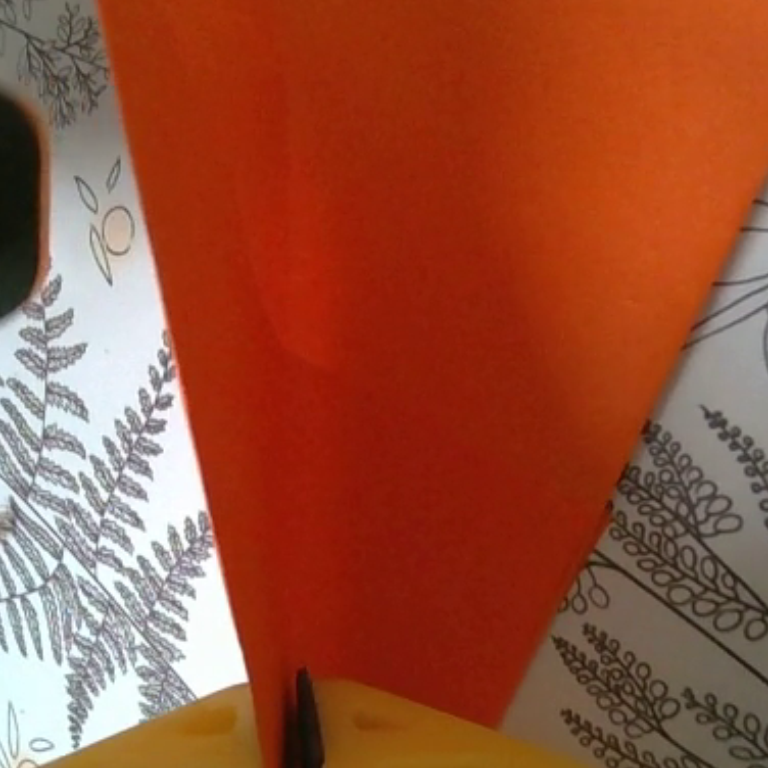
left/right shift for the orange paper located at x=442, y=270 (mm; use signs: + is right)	+16
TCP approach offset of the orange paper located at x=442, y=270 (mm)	14
